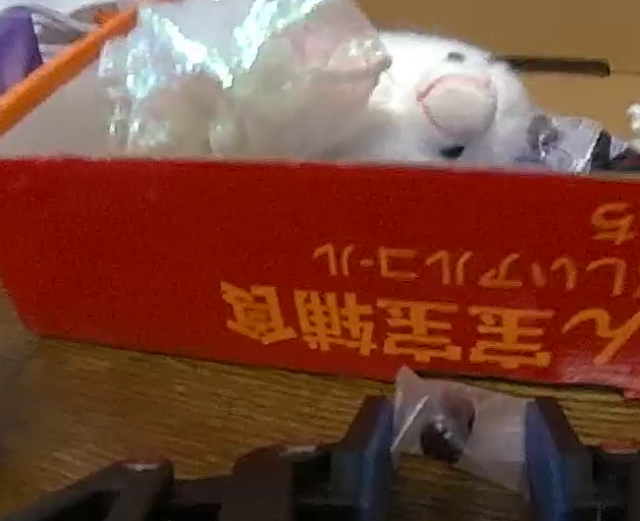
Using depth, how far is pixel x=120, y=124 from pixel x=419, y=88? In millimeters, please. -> Looks like 81mm.
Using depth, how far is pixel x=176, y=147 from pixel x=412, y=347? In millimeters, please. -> Looks like 76mm.
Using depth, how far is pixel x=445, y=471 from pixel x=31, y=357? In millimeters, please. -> Looks like 143mm.
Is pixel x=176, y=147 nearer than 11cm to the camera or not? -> no
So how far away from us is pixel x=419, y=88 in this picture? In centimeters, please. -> 19.5cm.
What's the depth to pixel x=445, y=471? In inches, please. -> The camera is 6.3in from pixel x=445, y=471.
